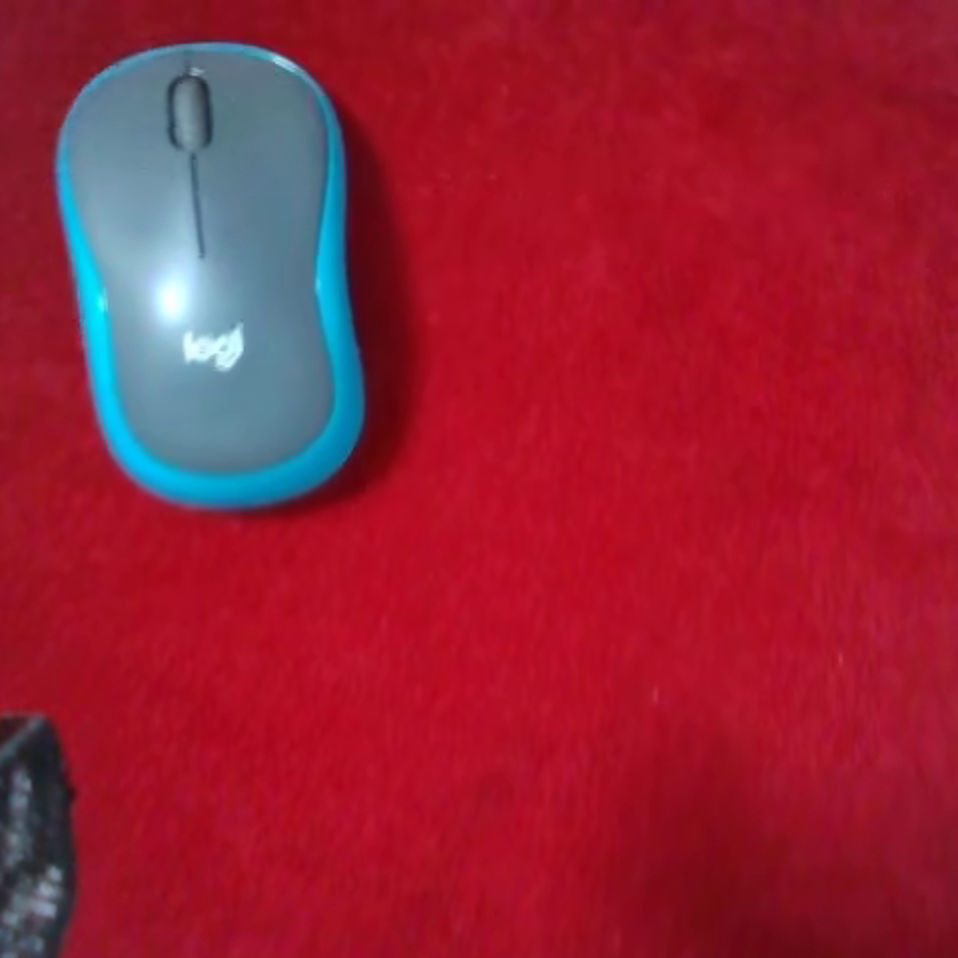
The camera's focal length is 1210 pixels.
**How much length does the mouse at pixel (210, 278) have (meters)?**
That's around 0.094 m.

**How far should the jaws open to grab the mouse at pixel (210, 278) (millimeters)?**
Something like 54 mm.

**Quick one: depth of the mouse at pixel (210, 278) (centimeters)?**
About 24.0 cm.

